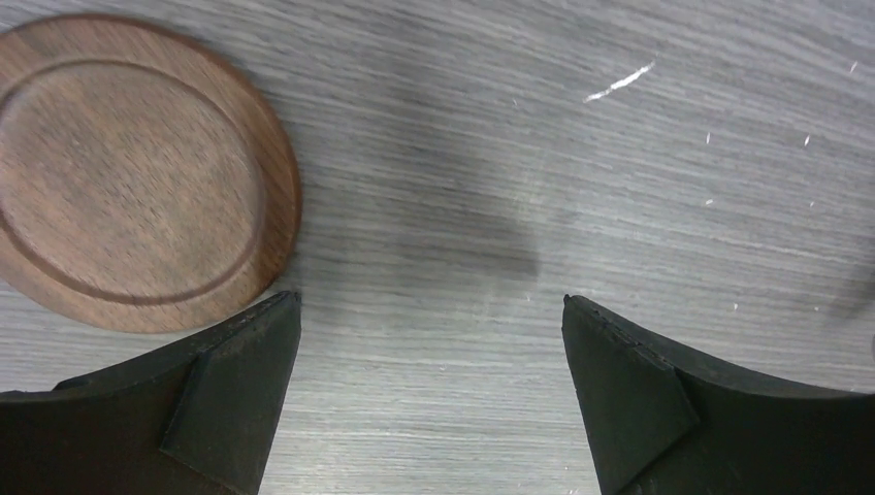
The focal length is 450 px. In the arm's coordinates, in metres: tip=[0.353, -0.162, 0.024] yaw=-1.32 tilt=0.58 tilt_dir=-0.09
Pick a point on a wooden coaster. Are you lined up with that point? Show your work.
Wooden coaster: pixel (135, 170)
Spot straight below the gripper: (424, 291)
Offset right in the picture ≈ -0.083 m
Offset up in the picture ≈ 0.046 m
Picture right, in the arm's axes = (cos(yaw), sin(yaw)) = (cos(-1.32), sin(-1.32)) = (0.248, -0.969)
Picture up, in the arm's axes = (-sin(yaw), cos(yaw)) = (0.969, 0.248)
Move = offset right × picture right + offset up × picture up = -0.083 × (0.248, -0.969) + 0.046 × (0.969, 0.248) = (0.024, 0.092) m
Goal = tip + move = (0.353, -0.162) + (0.024, 0.092) = (0.377, -0.070) m
Length of the move = √(0.024² + 0.092²) = 0.095 m
Lined up (within 0.02 m)? 0.095 ≥ 0.02, so no
